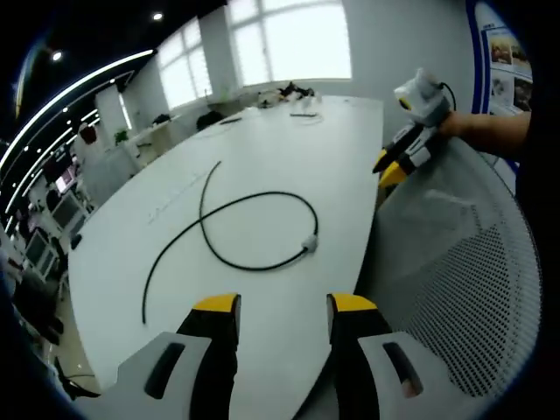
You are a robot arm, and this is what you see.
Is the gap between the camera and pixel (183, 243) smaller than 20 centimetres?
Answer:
No
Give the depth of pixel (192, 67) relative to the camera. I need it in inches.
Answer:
Roughly 87.3 inches
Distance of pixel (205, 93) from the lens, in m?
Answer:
Roughly 2.496 metres
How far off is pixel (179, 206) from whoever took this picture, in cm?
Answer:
Roughly 50.1 centimetres
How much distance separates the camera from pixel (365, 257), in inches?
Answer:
Roughly 12.6 inches
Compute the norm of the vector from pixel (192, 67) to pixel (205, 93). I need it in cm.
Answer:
Roughly 62.2 centimetres
